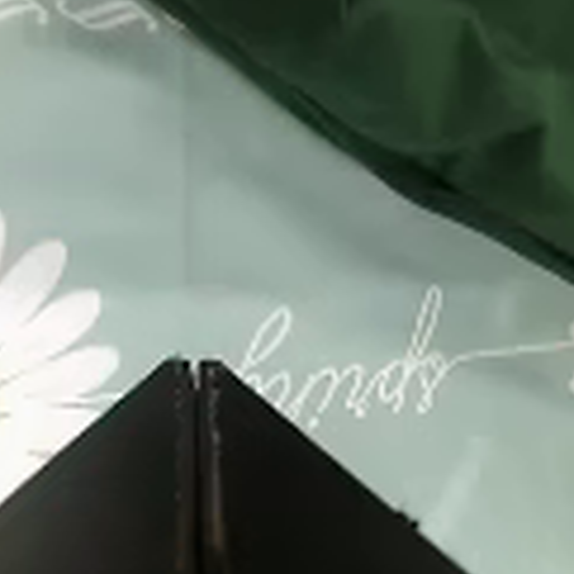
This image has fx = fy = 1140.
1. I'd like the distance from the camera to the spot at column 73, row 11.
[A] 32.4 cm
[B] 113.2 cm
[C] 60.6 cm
[A] 32.4 cm
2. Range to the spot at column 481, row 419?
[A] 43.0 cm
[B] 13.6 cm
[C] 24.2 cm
[A] 43.0 cm
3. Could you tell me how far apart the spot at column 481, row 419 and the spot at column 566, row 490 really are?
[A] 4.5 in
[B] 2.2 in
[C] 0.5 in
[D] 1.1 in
[B] 2.2 in
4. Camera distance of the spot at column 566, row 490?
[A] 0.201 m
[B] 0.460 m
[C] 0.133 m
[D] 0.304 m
[B] 0.460 m
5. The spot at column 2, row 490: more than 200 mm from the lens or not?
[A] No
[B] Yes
[B] Yes
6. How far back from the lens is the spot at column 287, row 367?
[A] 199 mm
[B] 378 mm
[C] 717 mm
[B] 378 mm
